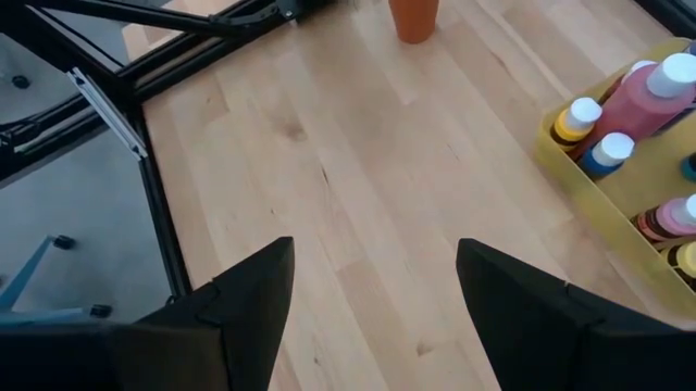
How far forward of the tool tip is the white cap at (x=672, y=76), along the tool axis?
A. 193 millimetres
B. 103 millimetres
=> A
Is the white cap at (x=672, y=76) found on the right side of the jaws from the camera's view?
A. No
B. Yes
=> B
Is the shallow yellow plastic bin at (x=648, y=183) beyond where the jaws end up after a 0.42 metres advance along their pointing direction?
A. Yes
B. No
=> B
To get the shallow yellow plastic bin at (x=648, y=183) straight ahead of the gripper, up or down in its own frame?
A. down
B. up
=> A
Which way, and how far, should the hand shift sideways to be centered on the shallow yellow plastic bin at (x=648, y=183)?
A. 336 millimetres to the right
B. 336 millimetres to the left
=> A
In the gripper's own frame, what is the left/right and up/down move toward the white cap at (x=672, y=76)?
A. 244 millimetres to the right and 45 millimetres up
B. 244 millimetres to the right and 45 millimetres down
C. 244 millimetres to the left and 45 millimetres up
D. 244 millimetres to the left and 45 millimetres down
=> A
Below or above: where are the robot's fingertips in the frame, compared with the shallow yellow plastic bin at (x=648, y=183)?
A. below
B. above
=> A
